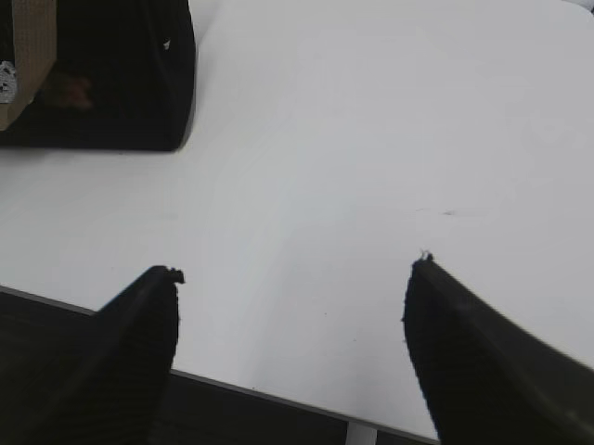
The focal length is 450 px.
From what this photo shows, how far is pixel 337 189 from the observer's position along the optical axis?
39.7 cm

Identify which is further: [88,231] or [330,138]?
[330,138]

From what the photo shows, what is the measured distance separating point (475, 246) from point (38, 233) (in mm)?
347

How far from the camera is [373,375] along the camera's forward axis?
31.3 cm

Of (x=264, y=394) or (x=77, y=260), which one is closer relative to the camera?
(x=264, y=394)

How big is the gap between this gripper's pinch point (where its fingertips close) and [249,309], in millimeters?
220

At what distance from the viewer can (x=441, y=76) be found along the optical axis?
0.488 meters

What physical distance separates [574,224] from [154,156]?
369 mm

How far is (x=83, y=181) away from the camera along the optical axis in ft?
1.256

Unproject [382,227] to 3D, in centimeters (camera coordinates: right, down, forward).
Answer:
(7.0, 1.8, 37.9)

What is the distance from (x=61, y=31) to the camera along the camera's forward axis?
309 mm

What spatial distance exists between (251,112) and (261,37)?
11.3 centimetres

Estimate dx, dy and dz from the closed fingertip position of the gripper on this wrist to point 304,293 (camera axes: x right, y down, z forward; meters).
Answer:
(0.006, 0.041, 0.221)

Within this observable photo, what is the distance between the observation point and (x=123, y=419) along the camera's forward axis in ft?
0.278

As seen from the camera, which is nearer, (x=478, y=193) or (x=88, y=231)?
(x=88, y=231)

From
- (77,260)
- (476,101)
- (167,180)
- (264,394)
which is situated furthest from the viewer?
(476,101)

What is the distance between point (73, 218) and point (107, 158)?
0.062 meters

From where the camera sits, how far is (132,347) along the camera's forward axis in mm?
89

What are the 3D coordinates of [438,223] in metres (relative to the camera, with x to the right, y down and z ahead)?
(0.118, 0.015, 0.385)

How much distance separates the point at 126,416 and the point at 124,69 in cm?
29.9

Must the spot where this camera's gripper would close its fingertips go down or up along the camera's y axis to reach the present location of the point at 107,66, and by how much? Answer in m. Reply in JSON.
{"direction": "up", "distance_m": 0.126}

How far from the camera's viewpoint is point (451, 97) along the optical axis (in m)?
0.471

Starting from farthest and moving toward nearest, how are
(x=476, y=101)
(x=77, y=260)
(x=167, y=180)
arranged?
(x=476, y=101) > (x=167, y=180) > (x=77, y=260)

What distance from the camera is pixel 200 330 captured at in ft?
1.056

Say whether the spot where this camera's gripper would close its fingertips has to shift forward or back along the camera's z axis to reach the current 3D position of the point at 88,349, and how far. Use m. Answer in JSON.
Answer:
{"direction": "back", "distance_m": 0.042}

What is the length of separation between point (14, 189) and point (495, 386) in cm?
40.1

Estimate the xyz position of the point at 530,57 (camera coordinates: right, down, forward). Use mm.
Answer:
(260, -166, 516)
